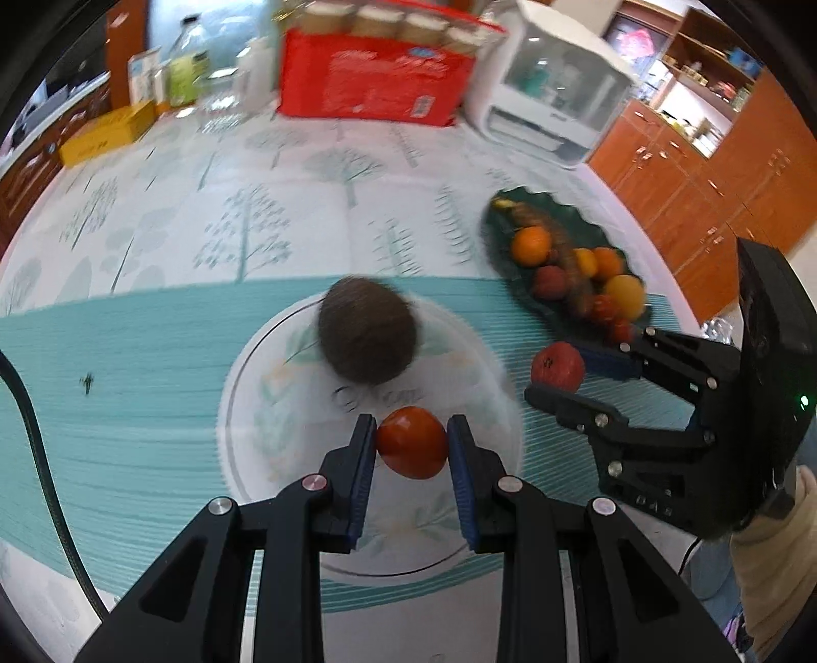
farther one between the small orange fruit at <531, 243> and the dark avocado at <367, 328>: the small orange fruit
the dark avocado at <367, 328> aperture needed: 5 centimeters
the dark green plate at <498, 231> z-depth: 28 centimeters
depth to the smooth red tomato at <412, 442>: 10 centimeters
